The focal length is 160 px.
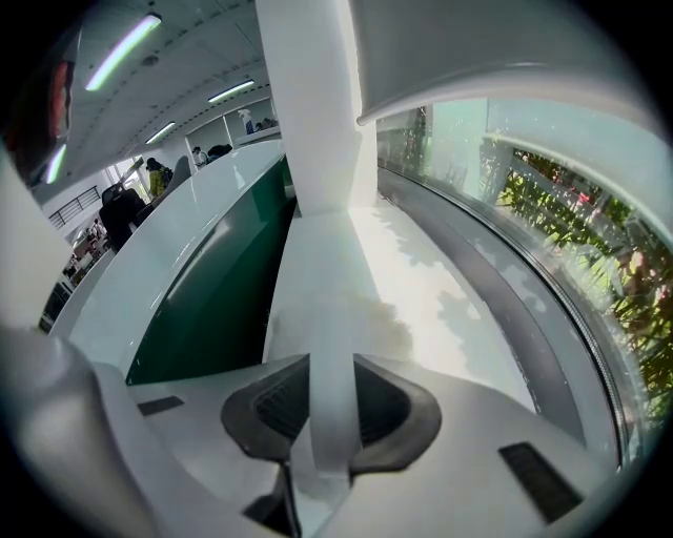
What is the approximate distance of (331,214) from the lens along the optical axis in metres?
0.38

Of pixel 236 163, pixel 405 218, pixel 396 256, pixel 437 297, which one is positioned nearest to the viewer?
pixel 437 297

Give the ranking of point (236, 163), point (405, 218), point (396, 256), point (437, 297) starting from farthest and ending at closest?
point (236, 163)
point (405, 218)
point (396, 256)
point (437, 297)

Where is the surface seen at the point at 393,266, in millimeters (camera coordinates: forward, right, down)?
(234, 86, -8)

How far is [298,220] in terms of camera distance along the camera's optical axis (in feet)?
1.24

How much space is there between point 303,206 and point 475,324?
1.322ft

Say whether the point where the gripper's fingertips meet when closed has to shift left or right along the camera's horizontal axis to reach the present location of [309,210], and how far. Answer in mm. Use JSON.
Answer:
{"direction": "left", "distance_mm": 62}

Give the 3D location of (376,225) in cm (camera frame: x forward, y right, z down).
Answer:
(32.3, 8.4, -9.8)

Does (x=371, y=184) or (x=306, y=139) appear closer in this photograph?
(x=306, y=139)

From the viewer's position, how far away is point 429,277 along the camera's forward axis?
21.2 centimetres

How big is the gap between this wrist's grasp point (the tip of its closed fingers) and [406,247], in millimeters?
225

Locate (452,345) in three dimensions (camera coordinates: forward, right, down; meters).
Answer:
(0.144, 0.127, 0.081)

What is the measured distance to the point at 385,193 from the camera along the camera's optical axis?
432 millimetres

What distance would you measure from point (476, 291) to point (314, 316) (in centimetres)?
22.4

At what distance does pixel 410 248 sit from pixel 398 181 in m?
0.26

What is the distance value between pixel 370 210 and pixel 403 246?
0.15 m

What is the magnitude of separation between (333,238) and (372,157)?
0.21 metres

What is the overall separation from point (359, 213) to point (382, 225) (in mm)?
76

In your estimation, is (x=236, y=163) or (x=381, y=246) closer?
(x=381, y=246)

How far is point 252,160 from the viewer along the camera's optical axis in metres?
0.59

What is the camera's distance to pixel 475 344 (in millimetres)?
138

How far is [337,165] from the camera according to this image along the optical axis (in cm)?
31.4

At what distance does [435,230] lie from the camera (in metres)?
0.26

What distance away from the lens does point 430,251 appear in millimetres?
250

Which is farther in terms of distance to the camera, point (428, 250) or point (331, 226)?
point (331, 226)

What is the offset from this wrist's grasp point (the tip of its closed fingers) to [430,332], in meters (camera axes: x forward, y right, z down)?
(0.051, 0.112, 0.015)
